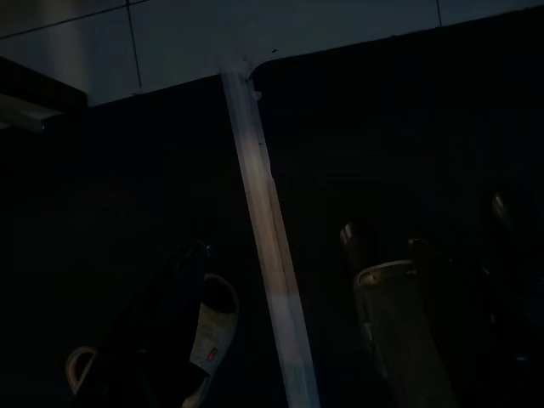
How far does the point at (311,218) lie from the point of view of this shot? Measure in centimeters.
Approximately 66.4 cm
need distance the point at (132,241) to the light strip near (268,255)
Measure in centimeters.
Approximately 28.9 cm
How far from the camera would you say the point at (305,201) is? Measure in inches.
Approximately 26.2 in
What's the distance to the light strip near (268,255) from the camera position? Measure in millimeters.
Approximately 678 mm
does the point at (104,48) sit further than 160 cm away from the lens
No
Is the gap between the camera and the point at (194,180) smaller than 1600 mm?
Yes
